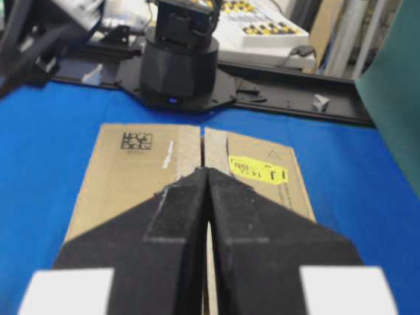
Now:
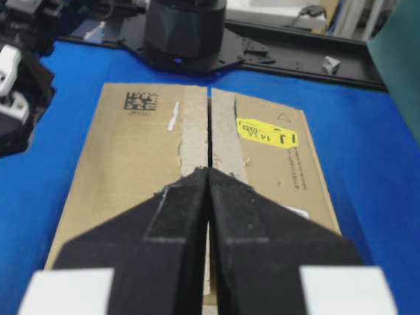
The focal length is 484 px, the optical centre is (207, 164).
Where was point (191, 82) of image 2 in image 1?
[185, 122]
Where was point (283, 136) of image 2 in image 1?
[273, 172]
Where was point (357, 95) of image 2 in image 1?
[346, 131]
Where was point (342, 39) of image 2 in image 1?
[331, 78]
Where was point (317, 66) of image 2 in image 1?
[307, 104]
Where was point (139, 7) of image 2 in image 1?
[135, 49]
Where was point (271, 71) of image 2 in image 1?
[262, 109]
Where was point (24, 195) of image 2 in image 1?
[23, 232]
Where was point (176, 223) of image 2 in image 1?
on the gripper
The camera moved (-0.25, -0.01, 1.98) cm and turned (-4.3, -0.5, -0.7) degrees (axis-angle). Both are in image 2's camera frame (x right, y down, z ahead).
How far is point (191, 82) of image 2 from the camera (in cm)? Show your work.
In image 1: (185, 122)
Lens distortion: small
With the camera's turn undone = (185, 122) rotated by (4.3, 0.5, 0.7) degrees = (190, 85)
Shift in y = 85 - 82 = 3 px, too small to triangulate
Depth by eye: about 73.7 cm
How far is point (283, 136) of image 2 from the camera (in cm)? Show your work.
In image 1: (273, 172)
Lens distortion: small
With the camera's turn undone = (273, 172) rotated by (4.3, 0.5, 0.7) degrees = (278, 136)
Shift in x = 278 - 283 = -5 px, too small to triangulate
Depth by eye: about 46.4 cm
